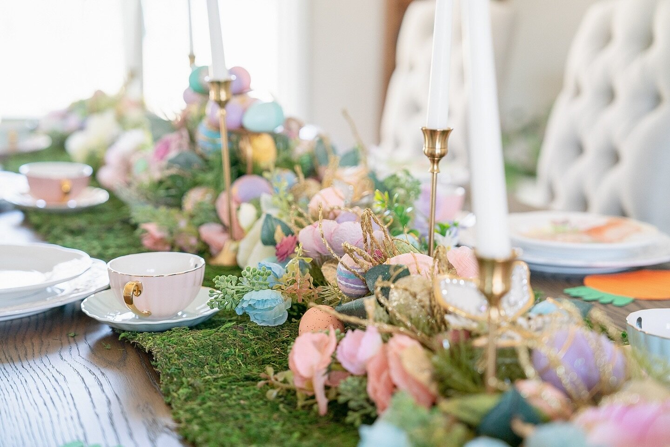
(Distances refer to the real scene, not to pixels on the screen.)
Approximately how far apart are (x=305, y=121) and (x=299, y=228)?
3196 millimetres

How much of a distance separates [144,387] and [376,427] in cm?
29

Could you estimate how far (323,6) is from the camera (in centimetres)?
376

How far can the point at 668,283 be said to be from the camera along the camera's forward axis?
90cm

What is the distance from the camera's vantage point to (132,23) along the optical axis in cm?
406

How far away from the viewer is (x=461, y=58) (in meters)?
2.20

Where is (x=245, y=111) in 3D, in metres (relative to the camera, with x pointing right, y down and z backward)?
(-0.14, -0.18, -1.03)

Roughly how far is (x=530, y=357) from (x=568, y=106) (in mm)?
1502

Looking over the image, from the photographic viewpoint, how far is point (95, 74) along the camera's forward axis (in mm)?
4188

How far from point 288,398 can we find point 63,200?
0.98 meters

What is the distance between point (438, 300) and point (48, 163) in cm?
134

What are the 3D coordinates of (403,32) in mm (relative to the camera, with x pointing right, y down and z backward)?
(258, -717, -2453)

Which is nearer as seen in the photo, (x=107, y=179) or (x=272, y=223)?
(x=272, y=223)

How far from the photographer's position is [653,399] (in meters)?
0.38

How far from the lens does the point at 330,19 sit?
3775 mm

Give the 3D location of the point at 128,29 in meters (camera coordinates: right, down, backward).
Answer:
(-1.29, -1.21, -4.07)

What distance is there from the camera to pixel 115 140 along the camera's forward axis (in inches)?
70.5

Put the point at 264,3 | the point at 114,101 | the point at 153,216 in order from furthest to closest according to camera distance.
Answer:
the point at 264,3 → the point at 114,101 → the point at 153,216

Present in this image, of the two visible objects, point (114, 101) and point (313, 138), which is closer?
point (313, 138)

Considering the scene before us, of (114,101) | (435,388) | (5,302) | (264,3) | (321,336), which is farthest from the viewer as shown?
(264,3)

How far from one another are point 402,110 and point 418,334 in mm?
1979

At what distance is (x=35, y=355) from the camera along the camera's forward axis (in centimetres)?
65

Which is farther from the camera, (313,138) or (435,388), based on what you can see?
(313,138)
